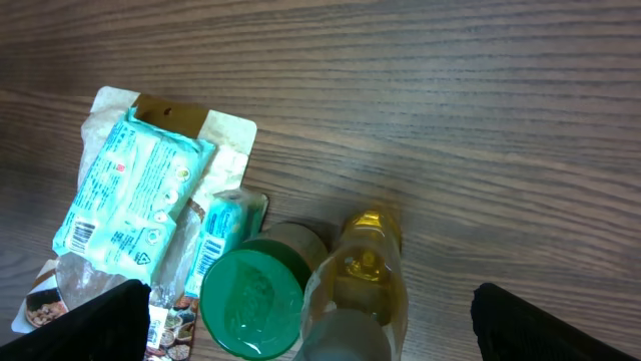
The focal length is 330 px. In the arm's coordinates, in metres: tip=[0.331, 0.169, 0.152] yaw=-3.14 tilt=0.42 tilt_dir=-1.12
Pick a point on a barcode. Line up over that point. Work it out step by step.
Barcode: at (83, 229)
Going straight down, the gripper lands at: (356, 215)
Gap right in the picture ≈ -0.198 m
Gap up in the picture ≈ -0.011 m
Picture right, in the arm's axes = (cos(yaw), sin(yaw)) = (cos(-3.14), sin(-3.14)) = (-1.000, -0.002)
Picture up, in the arm's axes = (-sin(yaw), cos(yaw)) = (0.002, -1.000)
Move = gap right * picture right + gap up * picture up = -0.198 * (-1.000, -0.002) + (-0.011) * (0.002, -1.000) = (0.198, 0.011) m
Goal = tip + move = (0.331, 0.169) + (0.198, 0.011) = (0.529, 0.180) m
Distance to move = sqrt(0.198^2 + 0.011^2) = 0.198 m
Already lined up (within 0.02 m)? 0.198 >= 0.02, so no
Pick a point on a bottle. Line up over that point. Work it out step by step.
Bottle: at (355, 306)
Going straight down, the gripper lands at: (356, 215)
Gap right in the picture ≈ 0.010 m
Gap up in the picture ≈ -0.011 m
Picture right, in the arm's axes = (cos(yaw), sin(yaw)) = (cos(-3.14), sin(-3.14)) = (-1.000, -0.002)
Picture up, in the arm's axes = (-sin(yaw), cos(yaw)) = (0.002, -1.000)
Move = gap right * picture right + gap up * picture up = 0.010 * (-1.000, -0.002) + (-0.011) * (0.002, -1.000) = (-0.010, 0.011) m
Goal = tip + move = (0.331, 0.169) + (-0.010, 0.011) = (0.321, 0.180) m
Distance to move = sqrt((-0.010)^2 + 0.011^2) = 0.015 m
Already lined up (within 0.02 m)? 0.015 < 0.02, so yes
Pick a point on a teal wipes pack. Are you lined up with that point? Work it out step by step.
Teal wipes pack: at (116, 231)
Going straight down, the gripper lands at: (356, 215)
Gap right in the picture ≈ -0.178 m
Gap up in the picture ≈ -0.013 m
Picture right, in the arm's axes = (cos(yaw), sin(yaw)) = (cos(-3.14), sin(-3.14)) = (-1.000, -0.002)
Picture up, in the arm's axes = (-sin(yaw), cos(yaw)) = (0.002, -1.000)
Move = gap right * picture right + gap up * picture up = -0.178 * (-1.000, -0.002) + (-0.013) * (0.002, -1.000) = (0.178, 0.013) m
Goal = tip + move = (0.331, 0.169) + (0.178, 0.013) = (0.509, 0.182) m
Distance to move = sqrt(0.178^2 + 0.013^2) = 0.178 m
Lined up (within 0.02 m)? 0.178 >= 0.02, so no
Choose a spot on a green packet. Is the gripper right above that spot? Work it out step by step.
Green packet: at (234, 215)
Going straight down, the gripper lands at: (356, 215)
Gap right in the picture ≈ -0.078 m
Gap up in the picture ≈ 0.004 m
Picture right, in the arm's axes = (cos(yaw), sin(yaw)) = (cos(-3.14), sin(-3.14)) = (-1.000, -0.002)
Picture up, in the arm's axes = (-sin(yaw), cos(yaw)) = (0.002, -1.000)
Move = gap right * picture right + gap up * picture up = -0.078 * (-1.000, -0.002) + 0.004 * (0.002, -1.000) = (0.078, -0.004) m
Goal = tip + move = (0.331, 0.169) + (0.078, -0.004) = (0.409, 0.165) m
Distance to move = sqrt(0.078^2 + (-0.004)^2) = 0.078 m
Lined up (within 0.02 m)? 0.078 >= 0.02, so no
